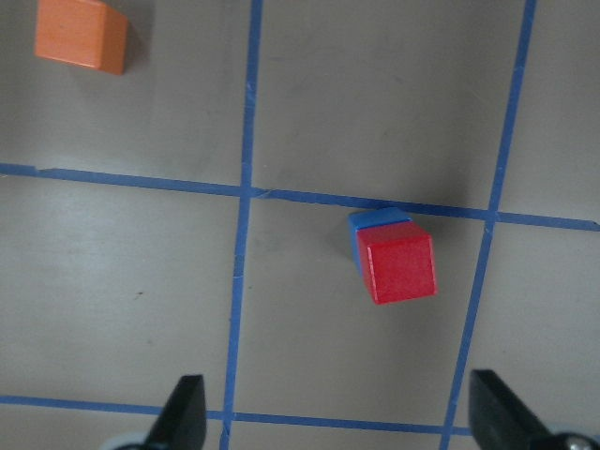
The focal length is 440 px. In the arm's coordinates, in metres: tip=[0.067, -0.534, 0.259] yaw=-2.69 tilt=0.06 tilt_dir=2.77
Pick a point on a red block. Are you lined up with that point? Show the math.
Red block: at (397, 250)
Spot straight below the gripper: (303, 243)
Gap right in the picture: about 0.066 m
Gap up in the picture: about 0.010 m
Picture right, in the arm's axes = (cos(yaw), sin(yaw)) = (cos(-2.69), sin(-2.69)) = (-0.900, -0.436)
Picture up, in the arm's axes = (-sin(yaw), cos(yaw)) = (0.436, -0.900)
Move = gap right * picture right + gap up * picture up = 0.066 * (-0.900, -0.436) + 0.010 * (0.436, -0.900) = (-0.055, -0.038) m
Goal = tip + move = (0.067, -0.534) + (-0.055, -0.038) = (0.012, -0.572) m
Distance to move = sqrt((-0.055)^2 + (-0.038)^2) = 0.067 m
Lined up (within 0.02 m)? 0.067 >= 0.02, so no
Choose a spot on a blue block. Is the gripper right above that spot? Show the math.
Blue block: at (386, 216)
Spot straight below the gripper: (303, 243)
Gap right in the picture: about 0.073 m
Gap up in the picture: about 0.028 m
Picture right, in the arm's axes = (cos(yaw), sin(yaw)) = (cos(-2.69), sin(-2.69)) = (-0.900, -0.436)
Picture up, in the arm's axes = (-sin(yaw), cos(yaw)) = (0.436, -0.900)
Move = gap right * picture right + gap up * picture up = 0.073 * (-0.900, -0.436) + 0.028 * (0.436, -0.900) = (-0.053, -0.057) m
Goal = tip + move = (0.067, -0.534) + (-0.053, -0.057) = (0.014, -0.591) m
Distance to move = sqrt((-0.053)^2 + (-0.057)^2) = 0.078 m
Lined up (within 0.02 m)? 0.078 >= 0.02, so no
